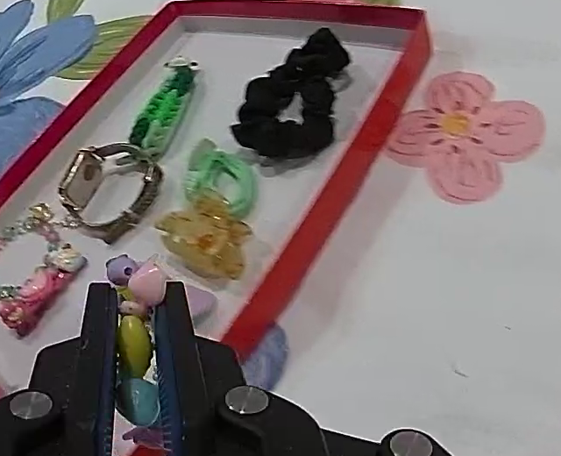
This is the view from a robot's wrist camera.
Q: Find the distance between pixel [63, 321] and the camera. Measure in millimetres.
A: around 269 mm
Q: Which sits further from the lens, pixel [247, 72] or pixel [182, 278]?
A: pixel [247, 72]
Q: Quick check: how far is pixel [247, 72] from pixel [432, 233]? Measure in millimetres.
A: around 171 mm
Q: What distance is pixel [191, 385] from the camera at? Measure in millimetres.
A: around 90 mm
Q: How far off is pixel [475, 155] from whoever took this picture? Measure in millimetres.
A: around 251 mm
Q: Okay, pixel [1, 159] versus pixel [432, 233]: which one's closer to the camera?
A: pixel [432, 233]
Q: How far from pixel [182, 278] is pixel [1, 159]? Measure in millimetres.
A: around 193 mm
